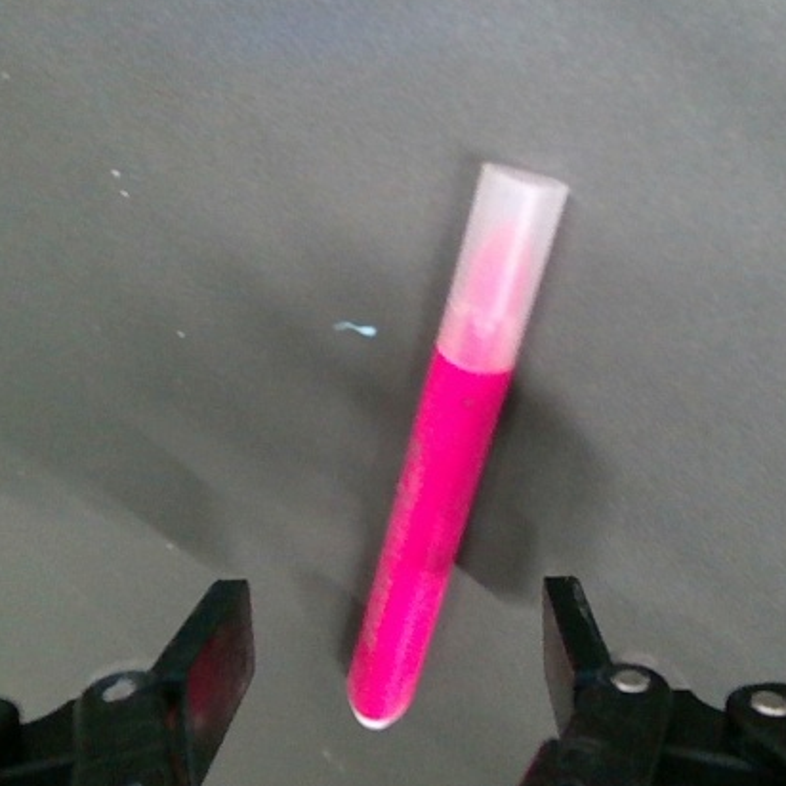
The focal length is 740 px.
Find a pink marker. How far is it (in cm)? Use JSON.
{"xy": [517, 208], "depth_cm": 12.9}
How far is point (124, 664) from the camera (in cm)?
19.5
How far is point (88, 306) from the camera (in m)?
0.159
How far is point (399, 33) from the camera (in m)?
0.128
